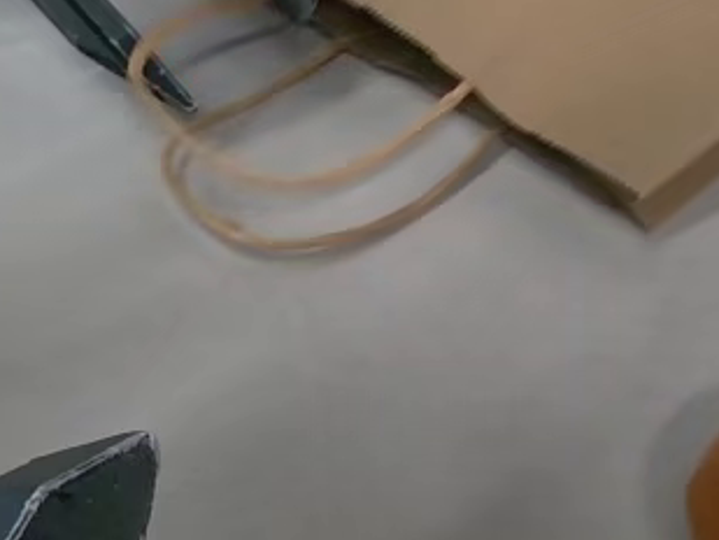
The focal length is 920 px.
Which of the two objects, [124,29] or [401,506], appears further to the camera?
[124,29]

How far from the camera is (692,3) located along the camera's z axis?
0.287 meters

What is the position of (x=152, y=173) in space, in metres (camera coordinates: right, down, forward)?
(-0.062, -0.028, 0.283)

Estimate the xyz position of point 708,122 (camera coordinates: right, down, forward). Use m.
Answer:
(0.105, -0.044, 0.274)

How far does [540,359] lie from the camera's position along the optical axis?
0.233m

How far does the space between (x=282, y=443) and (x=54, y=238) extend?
0.097m

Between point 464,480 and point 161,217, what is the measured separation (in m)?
0.121

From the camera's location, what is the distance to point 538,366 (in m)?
0.231

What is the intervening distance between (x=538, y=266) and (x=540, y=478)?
7.2 centimetres

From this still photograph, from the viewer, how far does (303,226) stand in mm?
268

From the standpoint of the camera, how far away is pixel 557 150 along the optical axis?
29.4cm

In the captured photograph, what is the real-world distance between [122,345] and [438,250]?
0.297 ft

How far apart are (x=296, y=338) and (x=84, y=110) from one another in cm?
11.8

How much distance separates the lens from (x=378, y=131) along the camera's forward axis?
0.300 meters

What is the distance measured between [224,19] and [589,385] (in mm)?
200

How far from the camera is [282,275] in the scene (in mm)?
254

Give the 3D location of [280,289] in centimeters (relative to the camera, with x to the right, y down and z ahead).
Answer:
(-2.1, 0.6, 25.1)

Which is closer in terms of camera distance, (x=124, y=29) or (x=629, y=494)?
(x=629, y=494)

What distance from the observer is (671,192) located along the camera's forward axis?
279 mm

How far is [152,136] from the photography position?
29.5 centimetres
